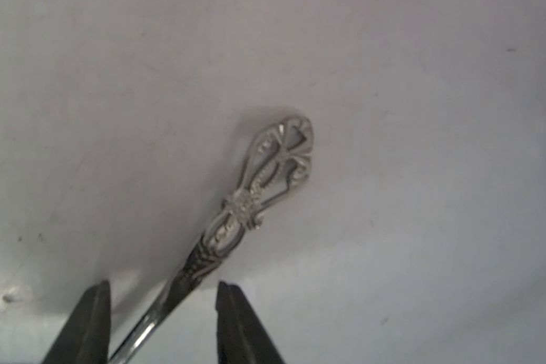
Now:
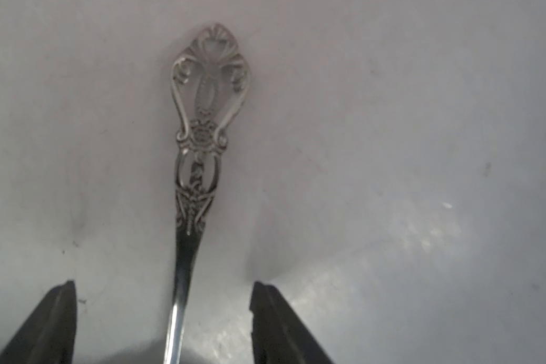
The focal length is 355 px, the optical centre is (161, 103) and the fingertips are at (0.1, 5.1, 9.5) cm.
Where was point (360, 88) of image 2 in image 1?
[362, 231]
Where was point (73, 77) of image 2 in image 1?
[160, 75]
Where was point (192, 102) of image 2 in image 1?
[254, 172]
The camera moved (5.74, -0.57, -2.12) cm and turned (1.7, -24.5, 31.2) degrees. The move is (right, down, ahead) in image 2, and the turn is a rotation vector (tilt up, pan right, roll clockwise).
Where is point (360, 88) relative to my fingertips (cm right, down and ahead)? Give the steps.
Match in image 1: (362, 231)
Lens distortion: small
Corrected for the turn = (362, 231) rotated by (-1.7, 24.5, -31.2) degrees = (722, 68)
Disparity in x = 722 - 360 = 362 px
Pixels from centre = 722 - 161 = 561 px
Depth = (focal length * move right - pixels from centre * move ahead) / disparity = (355 * 5.74 - 561 * (-2.12)) / 362 = (2037.7 - (-1189.32)) / 362 = 3227.02 / 362 = 8.9 cm
Right of the camera = (x - centre x) * depth / focal length = (360 - 161) * 8.9 / 355 = 5.0 cm
Down from the camera = (y - centre y) * depth / focal length = (88 - 103) * 8.9 / 355 = -0.4 cm
From the fingertips = (right, down, depth) - fingertips = (5.0, -0.4, 8.9) - (0.1, 5.1, 9.5) = (4.9, -5.5, -0.6) cm
Between the fingers? no
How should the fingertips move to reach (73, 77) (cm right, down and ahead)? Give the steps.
Match in image 1: (160, 75)
Lens distortion: small
Corrected for the turn = (160, 75) rotated by (-1.7, 24.5, -31.2) degrees = (300, 45)
Disparity in x = 300 - 73 = 227 px
Pixels from centre = 300 - 161 = 139 px
Depth = (focal length * move right - pixels from centre * move ahead) / disparity = (355 * 5.74 - 139 * (-2.12)) / 227 = (2037.7 - (-294.68)) / 227 = 2332.38 / 227 = 10.3 cm
Right of the camera = (x - centre x) * depth / focal length = (73 - 161) * 10.3 / 355 = -2.6 cm
Down from the camera = (y - centre y) * depth / focal length = (77 - 103) * 10.3 / 355 = -0.8 cm
From the fingertips = (right, down, depth) - fingertips = (-2.6, -0.8, 10.3) - (0.1, 5.1, 9.5) = (-2.7, -5.9, 0.8) cm
Between the fingers? no
